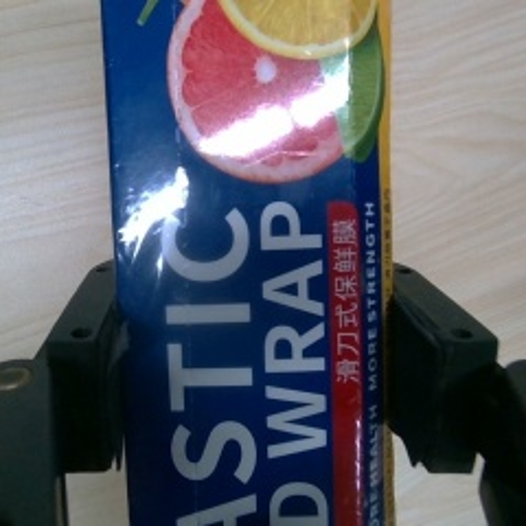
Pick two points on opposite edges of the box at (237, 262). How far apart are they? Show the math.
True size ≈ 4.6 cm
Endpoints: (116, 264), (388, 260)
Apparent size = sqrt((388 - 116)^2 + (264 - 260)^2) = 272 px
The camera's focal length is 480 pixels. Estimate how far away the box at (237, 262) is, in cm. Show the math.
Depth = focal length * true size / apparent size = 480 * 4.6 / 272 = 8.1 cm
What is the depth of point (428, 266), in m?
0.266
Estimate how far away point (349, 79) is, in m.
0.078
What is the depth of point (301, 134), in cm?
7.9
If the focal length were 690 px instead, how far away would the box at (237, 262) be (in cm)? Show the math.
Depth = focal length * true size / apparent size = 690 * 4.6 / 272 = 11.7 cm
